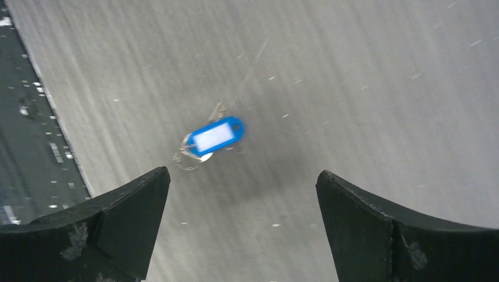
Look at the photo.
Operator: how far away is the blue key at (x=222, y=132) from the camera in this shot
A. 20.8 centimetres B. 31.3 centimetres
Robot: A
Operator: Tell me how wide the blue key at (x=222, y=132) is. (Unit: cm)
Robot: 2.1 centimetres.
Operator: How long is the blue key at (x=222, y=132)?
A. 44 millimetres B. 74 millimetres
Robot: A
